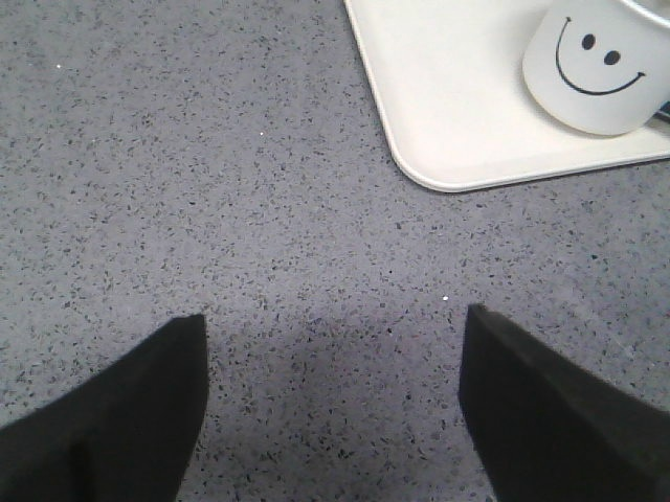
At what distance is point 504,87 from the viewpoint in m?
0.34

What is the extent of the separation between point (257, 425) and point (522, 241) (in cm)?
17.1

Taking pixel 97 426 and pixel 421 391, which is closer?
pixel 97 426

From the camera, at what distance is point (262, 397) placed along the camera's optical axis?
24.0 cm

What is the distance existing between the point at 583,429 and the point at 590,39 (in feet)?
0.84

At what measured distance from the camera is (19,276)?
0.844 feet

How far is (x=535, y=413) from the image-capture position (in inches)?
3.37

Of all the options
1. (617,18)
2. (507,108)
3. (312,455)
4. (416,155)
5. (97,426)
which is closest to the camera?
(97,426)

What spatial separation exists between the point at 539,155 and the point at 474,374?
0.24 meters

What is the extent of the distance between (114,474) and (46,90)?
296 millimetres

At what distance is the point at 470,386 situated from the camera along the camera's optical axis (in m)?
0.11

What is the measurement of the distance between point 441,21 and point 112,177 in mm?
239

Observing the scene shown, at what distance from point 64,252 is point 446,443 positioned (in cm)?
21.0

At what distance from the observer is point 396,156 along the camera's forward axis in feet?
0.96

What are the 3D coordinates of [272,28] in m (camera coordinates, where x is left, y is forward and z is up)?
(0.042, 0.345, 0.133)

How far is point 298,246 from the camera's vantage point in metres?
0.28

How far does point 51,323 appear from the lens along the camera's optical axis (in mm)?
248

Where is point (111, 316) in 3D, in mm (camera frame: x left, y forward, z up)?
(109, 252, -43)

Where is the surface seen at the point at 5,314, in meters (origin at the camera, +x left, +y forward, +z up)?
(0.158, 0.248, -0.042)

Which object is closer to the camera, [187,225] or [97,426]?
[97,426]

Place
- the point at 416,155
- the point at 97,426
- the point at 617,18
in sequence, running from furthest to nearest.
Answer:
the point at 416,155, the point at 617,18, the point at 97,426

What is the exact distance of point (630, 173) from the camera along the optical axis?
313 mm

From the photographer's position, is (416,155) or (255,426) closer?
(255,426)
